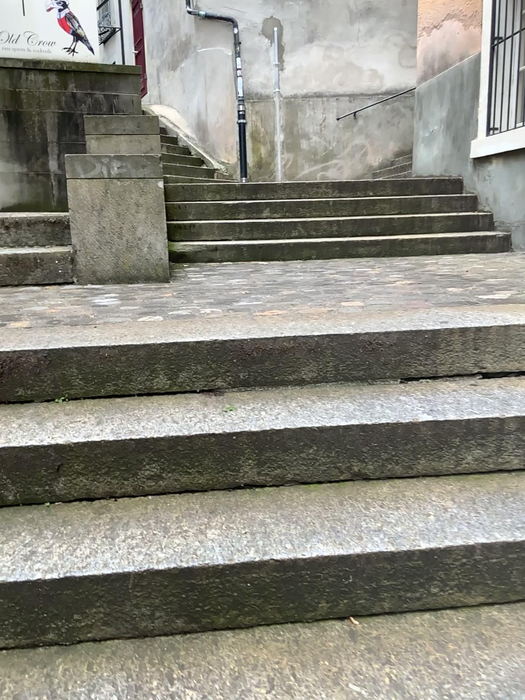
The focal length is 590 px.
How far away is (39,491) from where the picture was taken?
1.51 metres

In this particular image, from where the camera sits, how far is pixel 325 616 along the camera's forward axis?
132cm

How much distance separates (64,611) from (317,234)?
3874 millimetres

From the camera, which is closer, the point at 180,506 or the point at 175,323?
the point at 180,506

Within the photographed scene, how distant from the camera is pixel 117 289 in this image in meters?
2.80

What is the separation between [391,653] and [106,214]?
8.34 ft

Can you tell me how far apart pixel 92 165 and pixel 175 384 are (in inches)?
69.3

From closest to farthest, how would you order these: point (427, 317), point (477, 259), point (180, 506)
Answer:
point (180, 506) < point (427, 317) < point (477, 259)

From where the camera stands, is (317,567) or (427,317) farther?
(427,317)

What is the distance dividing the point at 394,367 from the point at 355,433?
1.22 ft

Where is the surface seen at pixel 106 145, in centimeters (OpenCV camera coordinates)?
(-87, -114, 329)

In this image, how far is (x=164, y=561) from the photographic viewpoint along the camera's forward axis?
1.27 metres

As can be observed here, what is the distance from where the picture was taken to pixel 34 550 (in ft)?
4.35

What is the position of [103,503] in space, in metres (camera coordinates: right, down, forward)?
(-0.40, 0.39, 1.51)

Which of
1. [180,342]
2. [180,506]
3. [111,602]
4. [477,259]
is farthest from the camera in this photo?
[477,259]

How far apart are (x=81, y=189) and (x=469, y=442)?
2.35 m

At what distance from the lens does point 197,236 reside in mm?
4793

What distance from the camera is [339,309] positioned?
7.12 feet

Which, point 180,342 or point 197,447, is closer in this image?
point 197,447

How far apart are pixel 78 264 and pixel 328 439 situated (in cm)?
205

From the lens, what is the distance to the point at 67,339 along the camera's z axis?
178cm

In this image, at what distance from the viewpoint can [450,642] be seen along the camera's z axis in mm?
1247

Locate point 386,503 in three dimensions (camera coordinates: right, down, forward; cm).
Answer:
(31, 38, 147)
